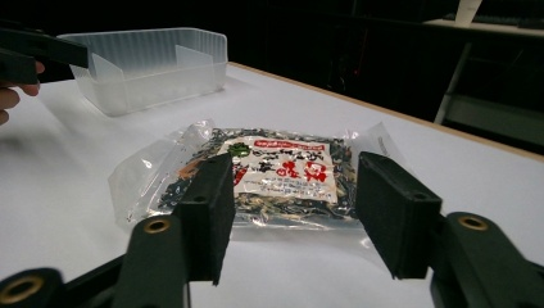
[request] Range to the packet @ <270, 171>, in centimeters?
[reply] Approximately 26.6 cm
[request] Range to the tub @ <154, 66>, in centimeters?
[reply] Approximately 52.5 cm
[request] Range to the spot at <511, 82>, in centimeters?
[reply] Approximately 150.5 cm
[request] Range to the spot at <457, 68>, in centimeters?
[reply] Approximately 138.3 cm
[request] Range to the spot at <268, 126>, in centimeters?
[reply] Approximately 39.4 cm
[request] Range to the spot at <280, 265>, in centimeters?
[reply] Approximately 20.0 cm
